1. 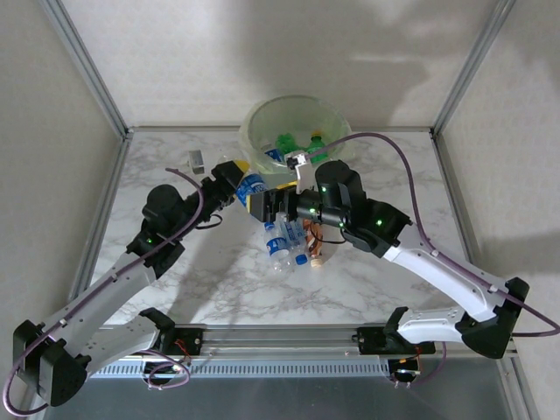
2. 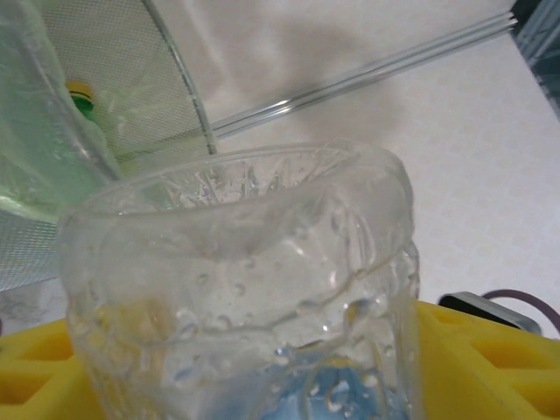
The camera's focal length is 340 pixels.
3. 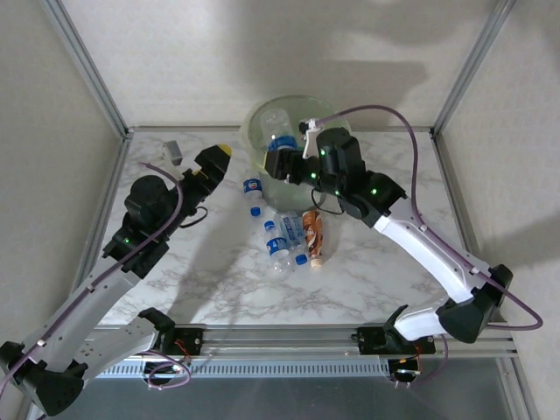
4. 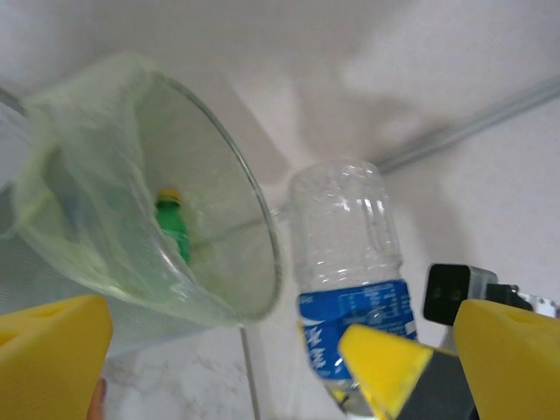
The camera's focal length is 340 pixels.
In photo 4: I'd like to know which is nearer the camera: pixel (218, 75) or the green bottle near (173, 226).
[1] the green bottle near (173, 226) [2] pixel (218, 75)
1
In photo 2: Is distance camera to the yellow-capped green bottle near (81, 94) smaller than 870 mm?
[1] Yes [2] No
1
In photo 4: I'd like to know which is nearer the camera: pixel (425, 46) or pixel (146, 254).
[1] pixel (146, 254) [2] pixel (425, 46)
1
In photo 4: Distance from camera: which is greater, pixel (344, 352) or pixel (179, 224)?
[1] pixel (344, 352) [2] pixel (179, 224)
2
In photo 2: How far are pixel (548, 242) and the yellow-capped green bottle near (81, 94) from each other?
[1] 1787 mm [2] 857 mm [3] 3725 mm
2
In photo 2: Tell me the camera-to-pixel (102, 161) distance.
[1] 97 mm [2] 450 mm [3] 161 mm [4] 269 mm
3
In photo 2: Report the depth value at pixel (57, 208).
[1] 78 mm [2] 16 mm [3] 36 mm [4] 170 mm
4
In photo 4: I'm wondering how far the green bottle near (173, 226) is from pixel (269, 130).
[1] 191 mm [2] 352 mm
2
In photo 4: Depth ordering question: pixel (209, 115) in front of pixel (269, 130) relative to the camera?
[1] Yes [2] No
1
